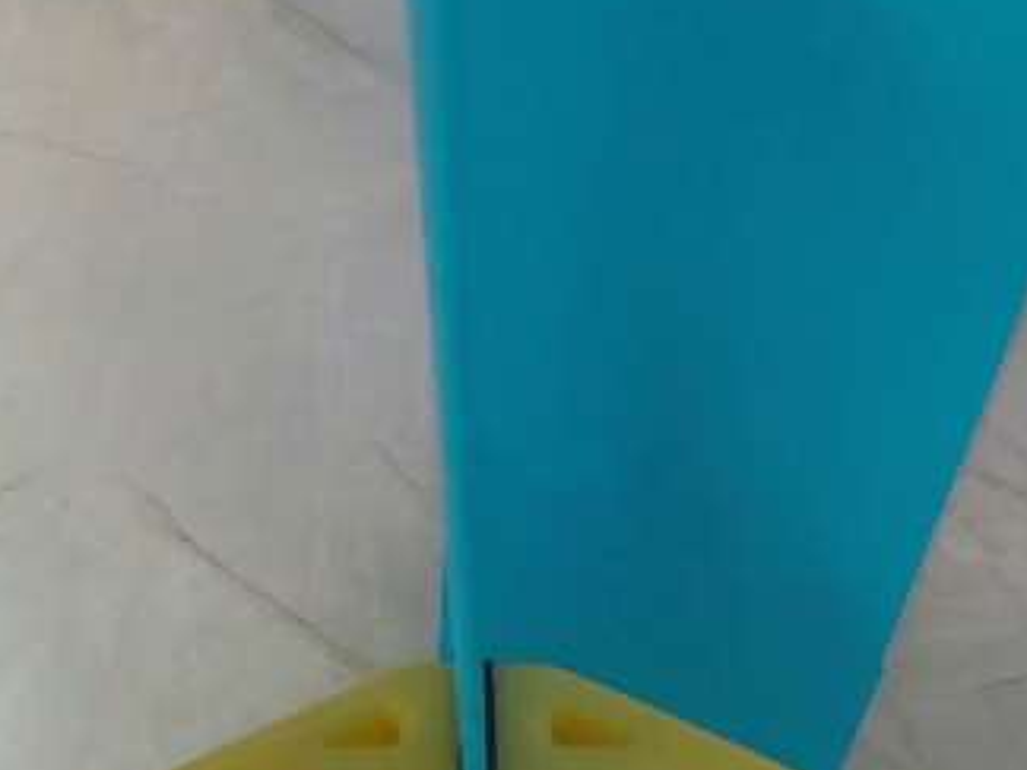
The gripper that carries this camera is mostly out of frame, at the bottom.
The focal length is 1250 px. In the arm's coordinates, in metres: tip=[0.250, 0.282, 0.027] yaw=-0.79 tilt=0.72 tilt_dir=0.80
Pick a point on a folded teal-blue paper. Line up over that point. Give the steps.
Folded teal-blue paper: pixel (730, 106)
Where the gripper would land: (483, 715)
Error right in the picture ~ 0.025 m
Error up in the picture ~ 0.057 m
Picture right, in the arm's axes = (cos(yaw), sin(yaw)) = (cos(-0.79), sin(-0.79)) = (0.704, -0.710)
Picture up, in the arm's axes = (-sin(yaw), cos(yaw)) = (0.710, 0.704)
Move = error right * picture right + error up * picture up = 0.025 * (0.704, -0.710) + 0.057 * (0.710, 0.704) = (0.058, 0.022) m
New position = tip + move = (0.250, 0.282) + (0.058, 0.022) = (0.308, 0.304) m
Length of the move = sqrt(0.058**2 + 0.022**2) = 0.062 m
Lined up to begin with (within 0.02 m)? 0.062 >= 0.02, so no
